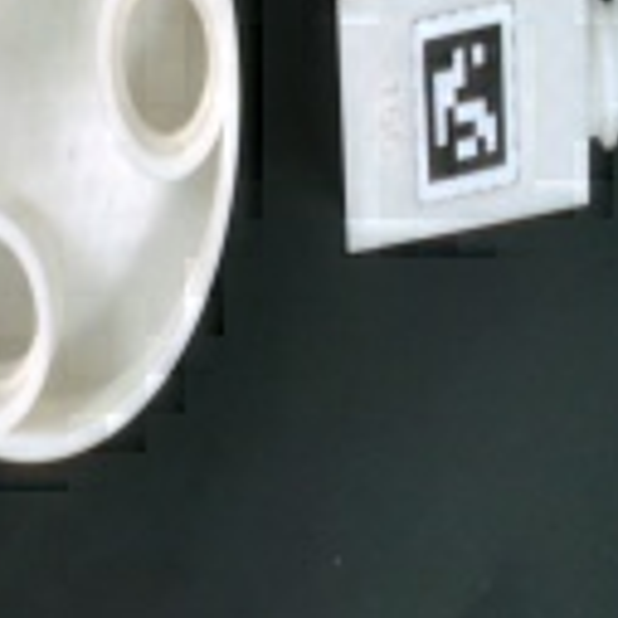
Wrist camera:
### what depth is the seat seen at [12, 109] at
Answer in a sentence.
Measured from the camera, the seat seen at [12, 109] is 197 mm away.

### Pixel [357, 41]: more than 130 mm from the lens or not?
yes

### Order pixel [46, 318] and pixel [274, 216] by distance to the camera: which is closest? Answer in a sentence.
When pixel [46, 318] and pixel [274, 216] are compared by distance to the camera, the closer is pixel [46, 318].

